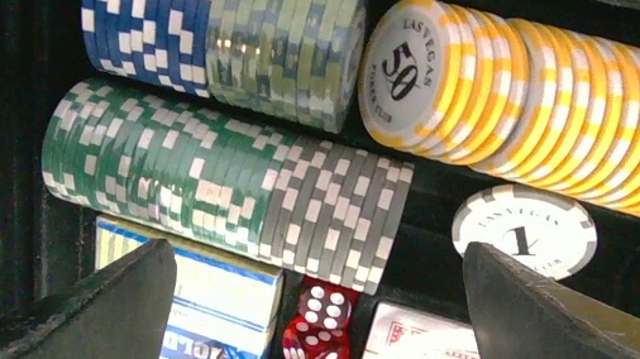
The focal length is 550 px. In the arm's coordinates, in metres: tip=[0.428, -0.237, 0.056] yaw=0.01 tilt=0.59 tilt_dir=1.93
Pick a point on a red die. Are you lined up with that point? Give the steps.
Red die: pixel (324, 309)
Where the gripper would land: (313, 251)
Error right in the picture ≈ 0.000 m
Error up in the picture ≈ -0.029 m
Picture right, in the arm's axes = (cos(yaw), sin(yaw)) = (cos(0.01), sin(0.01)) = (1.000, 0.010)
Picture up, in the arm's axes = (-sin(yaw), cos(yaw)) = (-0.010, 1.000)
Move = error right × picture right + error up × picture up = 0.000 × (1.000, 0.010) + (-0.029) × (-0.010, 1.000) = (0.000, -0.029) m
Goal = tip + move = (0.428, -0.237) + (0.000, -0.029) = (0.428, -0.266) m
Distance to move = √(0.000² + (-0.029)²) = 0.029 m
Lined up (within 0.02 m)? 0.029 ≥ 0.02, so no
